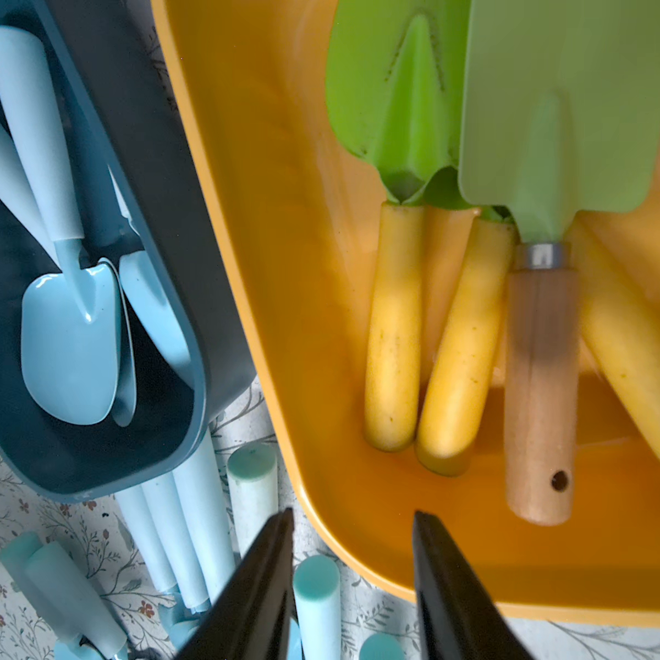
**Could you tell me how long the wooden handle at (543, 292) is in the real world, in cm?**
Maybe 7.7 centimetres.

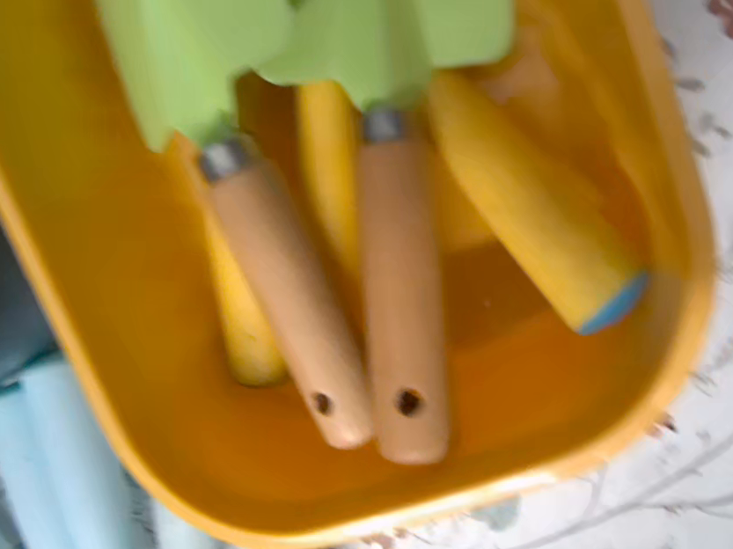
**Could you tell me how long the yellow handle at (553, 230) is in the real world, in cm?**
Maybe 7.9 centimetres.

